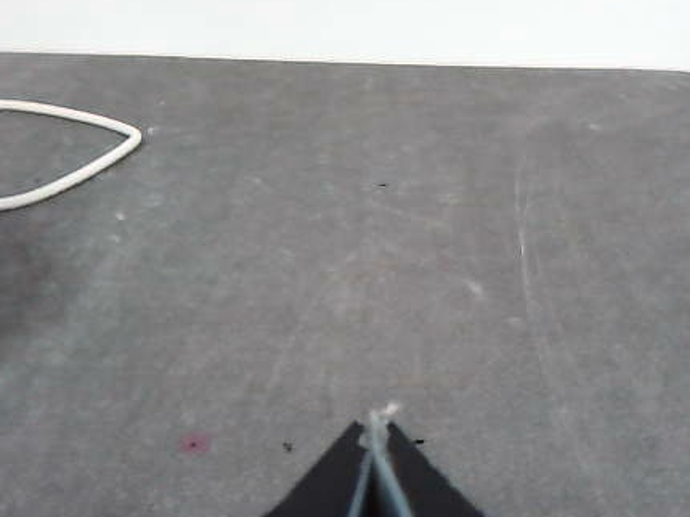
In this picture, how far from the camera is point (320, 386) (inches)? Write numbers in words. thirteen inches
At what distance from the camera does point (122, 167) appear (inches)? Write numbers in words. twenty inches
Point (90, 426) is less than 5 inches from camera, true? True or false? false
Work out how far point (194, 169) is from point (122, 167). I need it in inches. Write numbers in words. two inches
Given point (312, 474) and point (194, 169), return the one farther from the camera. point (194, 169)
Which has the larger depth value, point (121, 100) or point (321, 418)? point (121, 100)
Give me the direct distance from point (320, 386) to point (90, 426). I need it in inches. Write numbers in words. four inches
